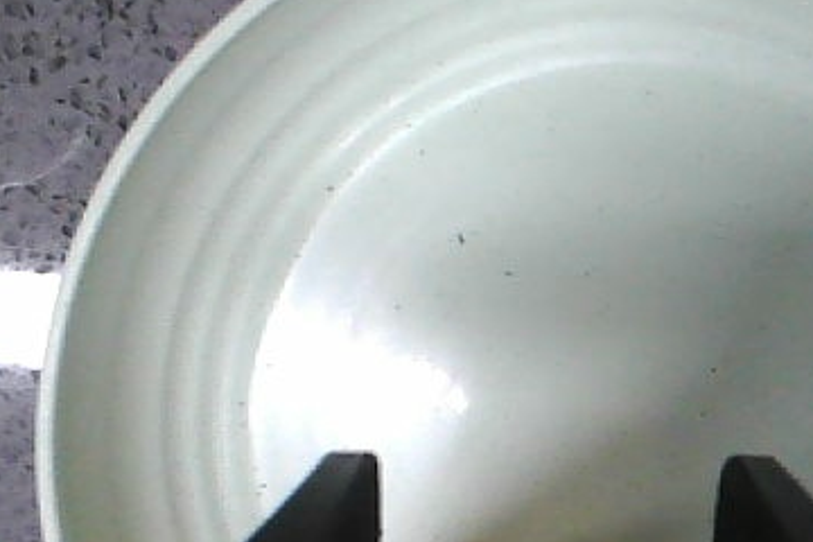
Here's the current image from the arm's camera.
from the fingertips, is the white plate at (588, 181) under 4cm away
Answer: no
